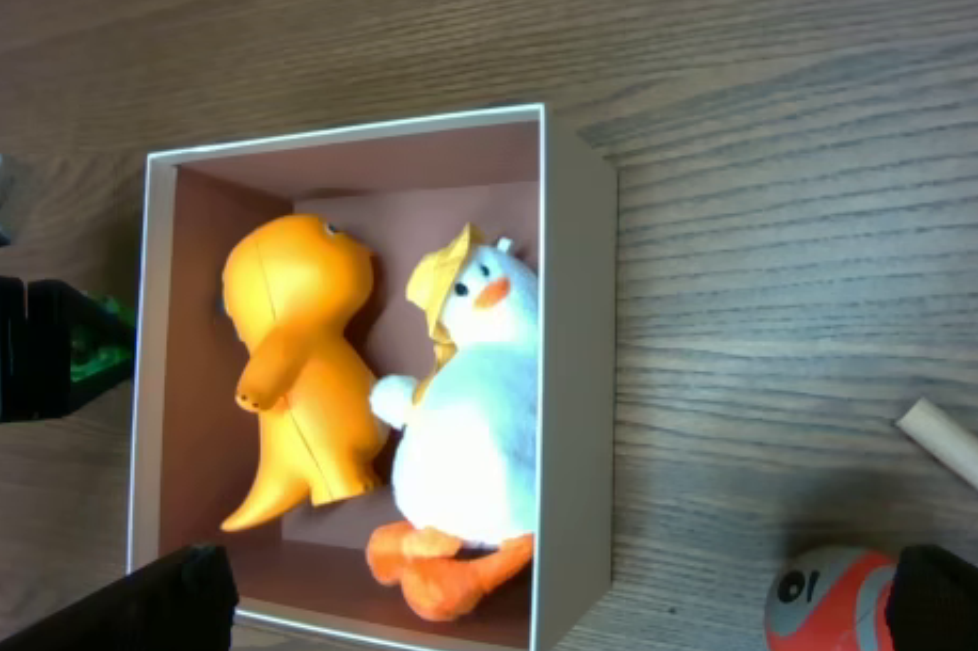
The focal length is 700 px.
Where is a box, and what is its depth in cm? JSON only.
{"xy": [402, 180], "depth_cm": 33.7}
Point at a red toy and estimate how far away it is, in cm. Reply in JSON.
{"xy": [829, 643], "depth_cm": 22.4}
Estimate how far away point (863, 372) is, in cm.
27.8
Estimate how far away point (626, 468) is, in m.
0.312
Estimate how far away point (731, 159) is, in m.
0.302
